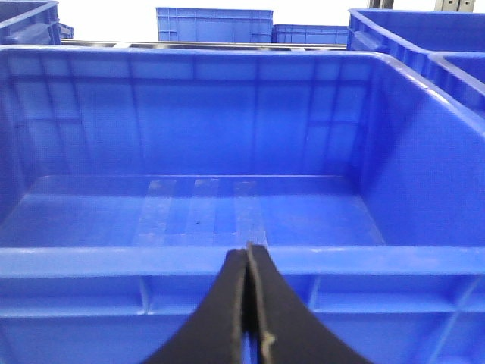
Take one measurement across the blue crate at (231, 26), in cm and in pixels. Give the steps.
True span ≈ 30.9 cm
Edges: (158, 24), (271, 27)
Apparent span = √((271 - 158)² + (27 - 24)²) = 113 px
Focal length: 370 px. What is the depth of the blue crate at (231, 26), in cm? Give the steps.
Depth = focal length × true span / apparent span = 370 × 30.9 / 113 = 101.2 cm
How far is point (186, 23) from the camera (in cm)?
101.2
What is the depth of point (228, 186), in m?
0.44
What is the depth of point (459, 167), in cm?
26.0
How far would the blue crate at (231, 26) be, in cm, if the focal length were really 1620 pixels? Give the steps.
Depth = focal length × true span / apparent span = 1620 × 30.9 / 113 = 443.0 cm
